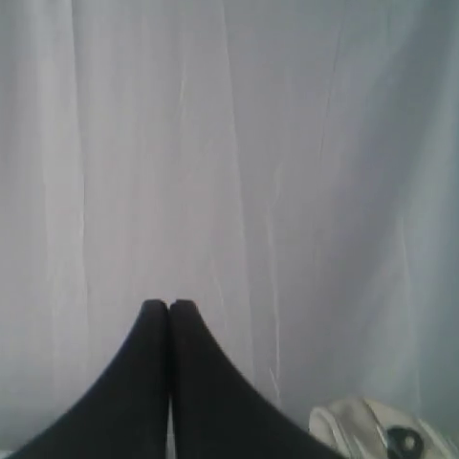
Measured sideways from the fingers, the position of the duffel bag @ <363, 431> is 17.5 centimetres right.
To face the duffel bag @ <363, 431> head-on, the arm should shift in its camera frame down.
